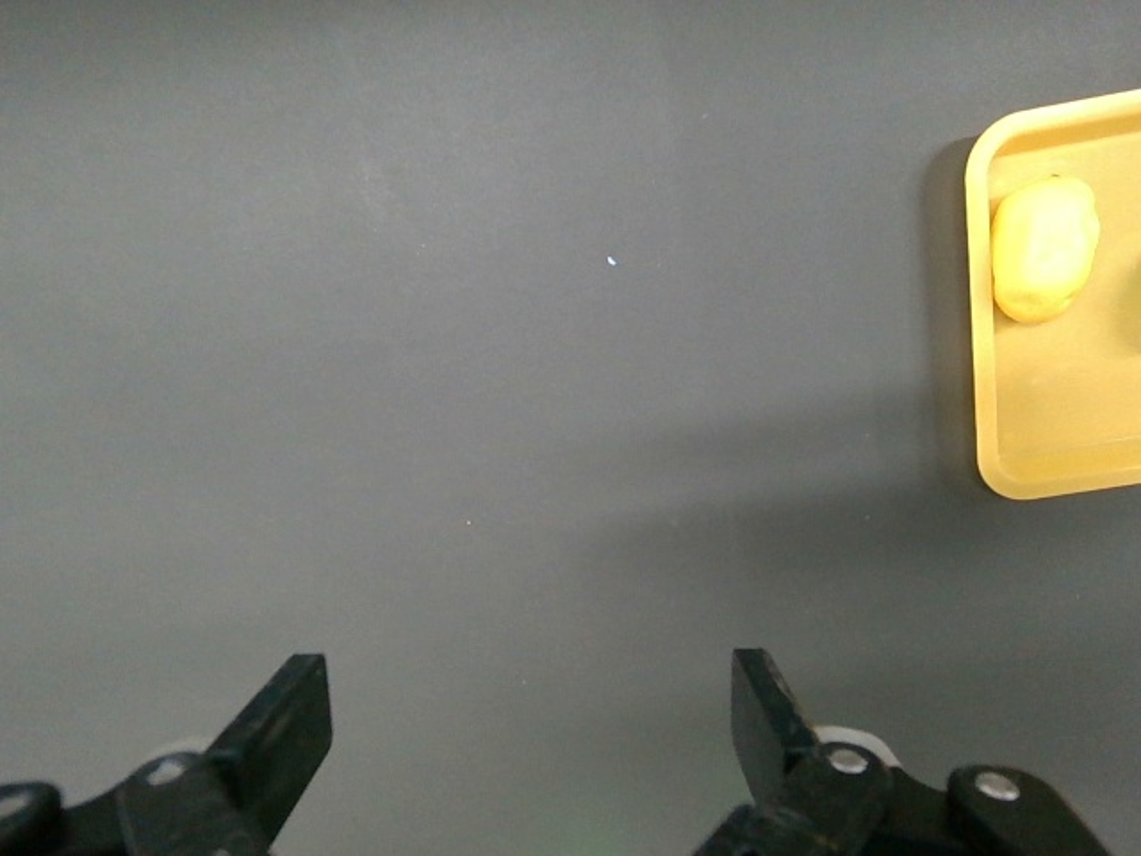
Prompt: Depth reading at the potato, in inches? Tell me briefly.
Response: The potato appears at a camera distance of 17.3 inches.

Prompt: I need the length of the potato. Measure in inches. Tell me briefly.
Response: End to end, the potato spans about 3.6 inches.

